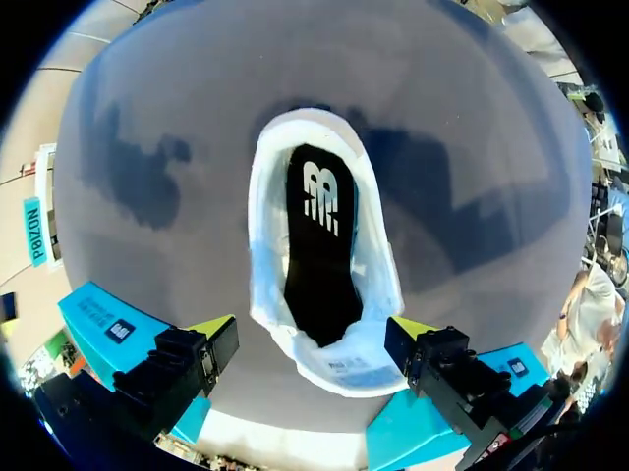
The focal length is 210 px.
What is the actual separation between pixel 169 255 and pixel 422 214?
0.328 m

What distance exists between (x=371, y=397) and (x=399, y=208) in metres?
0.351

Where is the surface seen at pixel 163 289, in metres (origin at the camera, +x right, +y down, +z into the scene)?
(-0.237, 0.079, 0.263)

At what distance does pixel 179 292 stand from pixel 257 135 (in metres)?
0.247

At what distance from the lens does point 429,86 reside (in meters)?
0.160

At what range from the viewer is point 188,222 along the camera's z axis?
8.91 inches

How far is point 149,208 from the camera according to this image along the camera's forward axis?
0.737ft

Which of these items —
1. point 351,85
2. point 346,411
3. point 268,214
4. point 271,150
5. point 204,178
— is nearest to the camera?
point 271,150

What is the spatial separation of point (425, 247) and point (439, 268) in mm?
38

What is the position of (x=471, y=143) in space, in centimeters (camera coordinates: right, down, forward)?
(19.0, -11.6, 17.4)

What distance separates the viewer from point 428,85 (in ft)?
0.524

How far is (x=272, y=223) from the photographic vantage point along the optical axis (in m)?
0.158

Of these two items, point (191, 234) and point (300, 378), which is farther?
point (300, 378)

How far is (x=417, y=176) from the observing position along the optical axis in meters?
0.194

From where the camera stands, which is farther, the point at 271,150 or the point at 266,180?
the point at 266,180

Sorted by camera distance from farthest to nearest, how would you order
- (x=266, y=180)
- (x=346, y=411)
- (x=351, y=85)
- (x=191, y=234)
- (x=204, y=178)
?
(x=346, y=411) > (x=191, y=234) > (x=204, y=178) > (x=351, y=85) > (x=266, y=180)

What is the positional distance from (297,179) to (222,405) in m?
0.551

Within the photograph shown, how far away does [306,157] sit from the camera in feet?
0.495

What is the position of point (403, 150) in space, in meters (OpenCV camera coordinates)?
(0.095, -0.094, 0.188)

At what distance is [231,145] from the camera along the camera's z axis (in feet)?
0.647

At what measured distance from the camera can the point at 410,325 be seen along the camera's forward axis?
9.0cm

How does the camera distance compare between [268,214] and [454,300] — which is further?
[454,300]

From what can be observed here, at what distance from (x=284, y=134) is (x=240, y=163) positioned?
0.438ft
